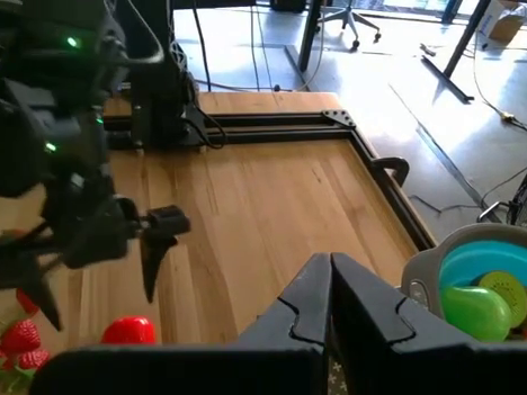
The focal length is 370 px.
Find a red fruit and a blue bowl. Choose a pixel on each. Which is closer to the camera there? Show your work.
Red fruit: at (131, 330), depth: about 40.0 cm
Blue bowl: at (481, 257), depth: about 35.4 cm
Depths: 35.4 < 40.0
Closer to the camera: blue bowl
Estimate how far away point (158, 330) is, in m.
0.431
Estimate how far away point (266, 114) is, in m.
0.761
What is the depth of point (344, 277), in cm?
8.6
